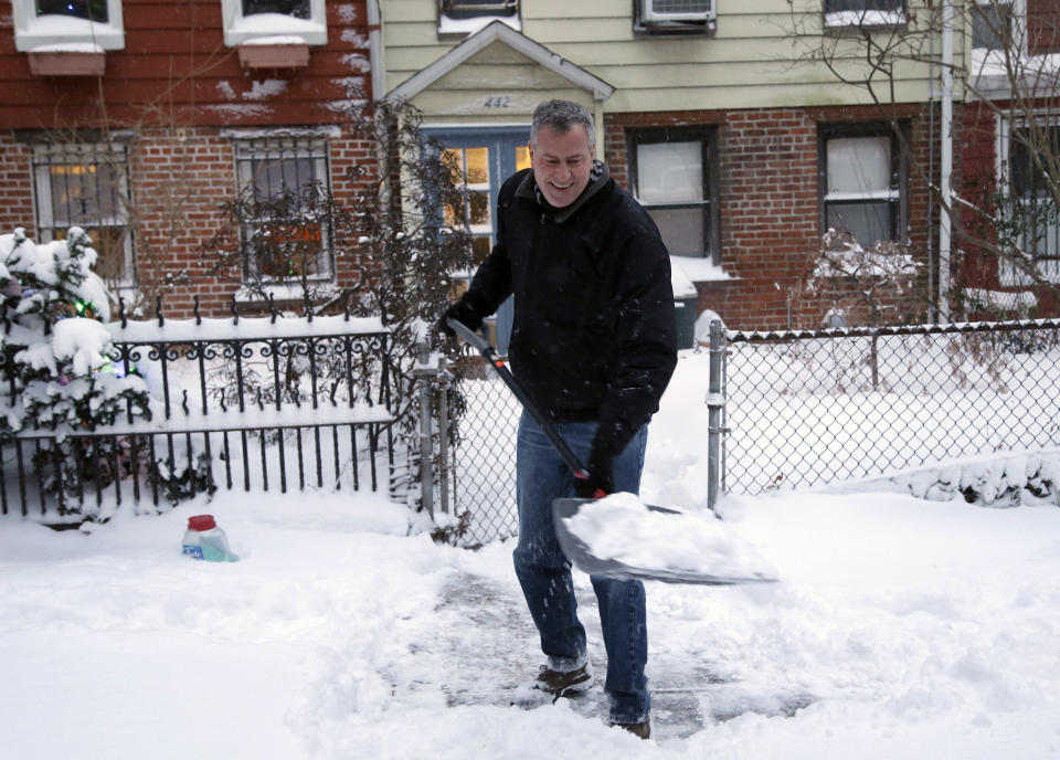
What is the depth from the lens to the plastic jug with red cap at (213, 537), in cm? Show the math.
Edges: (182, 553), (234, 553)
True size across the view ≈ 25.9 cm
Apparent size = 234 - 182 = 52 px
Focal length ≈ 970 px
Distance = focal length · true size / apparent size = 970 · 25.9 / 52 = 483.1 cm
